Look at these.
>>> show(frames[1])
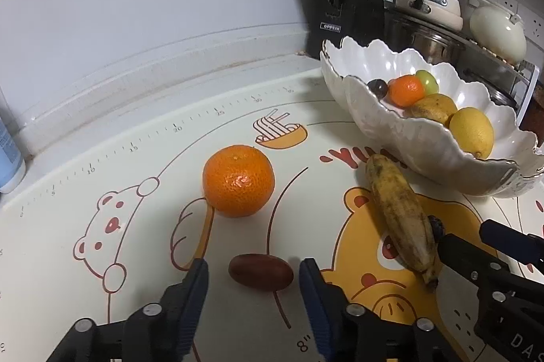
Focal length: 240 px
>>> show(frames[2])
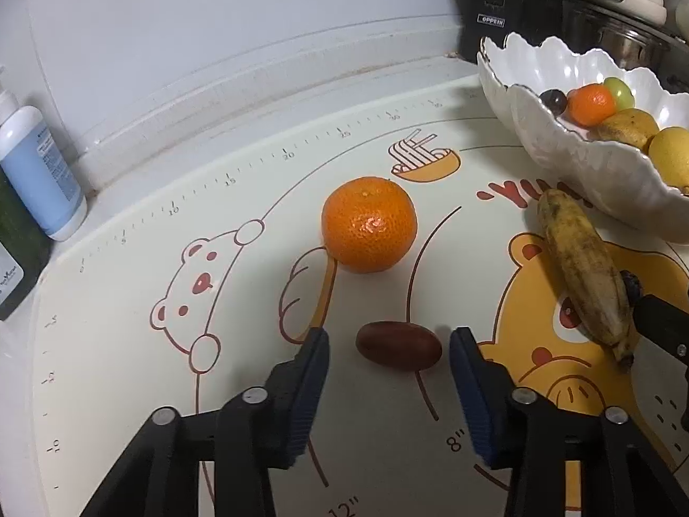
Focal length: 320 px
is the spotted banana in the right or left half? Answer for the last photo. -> Right.
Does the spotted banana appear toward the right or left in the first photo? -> Right.
